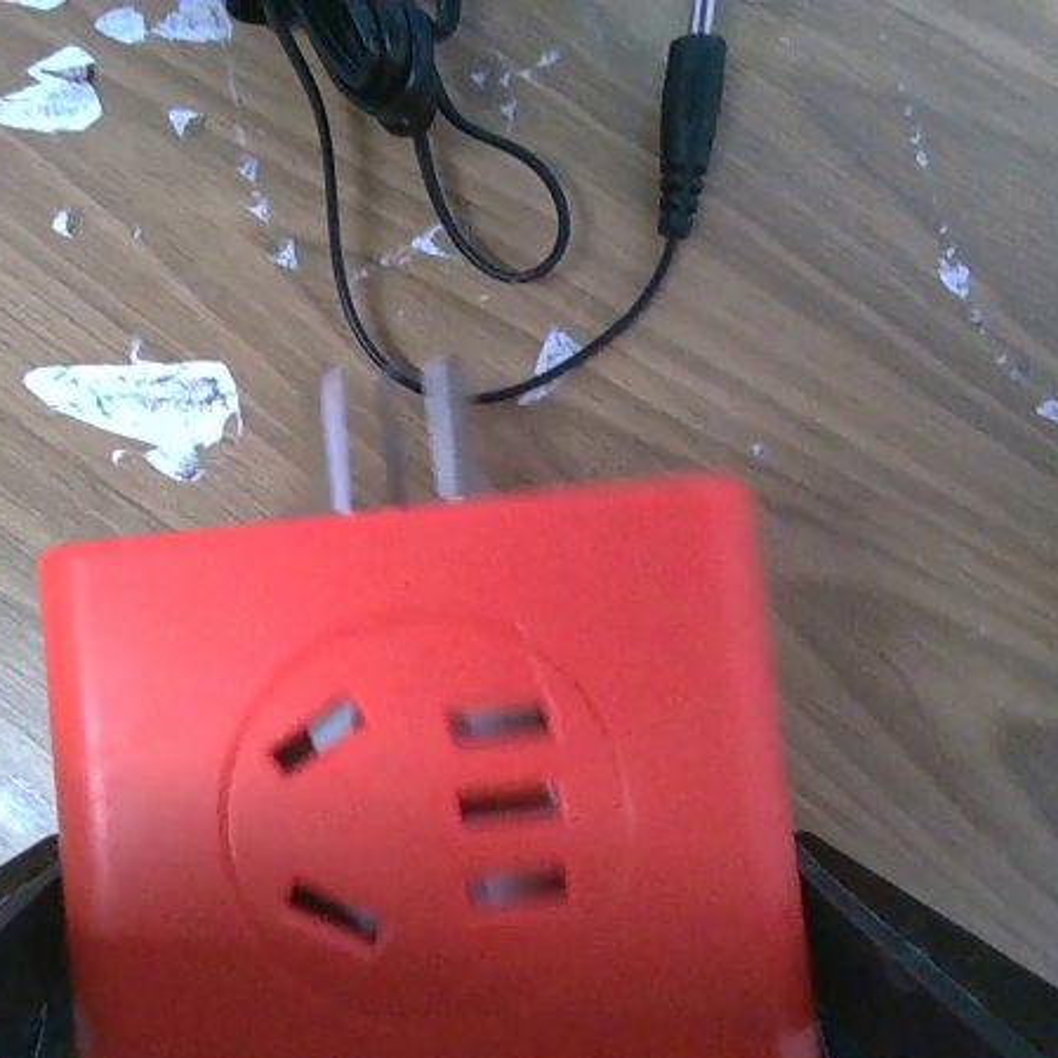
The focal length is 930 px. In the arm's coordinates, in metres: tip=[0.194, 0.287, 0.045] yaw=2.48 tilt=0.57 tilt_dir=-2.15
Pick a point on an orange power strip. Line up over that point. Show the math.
Orange power strip: pixel (427, 814)
Where the gripper would land: (432, 886)
Offset right in the image ≈ 0.001 m
Offset up in the image ≈ 0.011 m
Image right, in the arm's axes = (cos(yaw), sin(yaw)) = (cos(2.48), sin(2.48)) = (-0.789, 0.614)
Image up, in the arm's axes = (-sin(yaw), cos(yaw)) = (-0.614, -0.789)
Move = offset right × image right + offset up × image up = 0.001 × (-0.789, 0.614) + 0.011 × (-0.614, -0.789) = (-0.008, -0.008) m
Target = tip + move = (0.194, 0.287) + (-0.008, -0.008) = (0.186, 0.279) m
Length of the move = √((-0.008)² + (-0.008)²) = 0.011 m
Lined up before moving (within 0.02 m)? 0.011 < 0.02, so yes
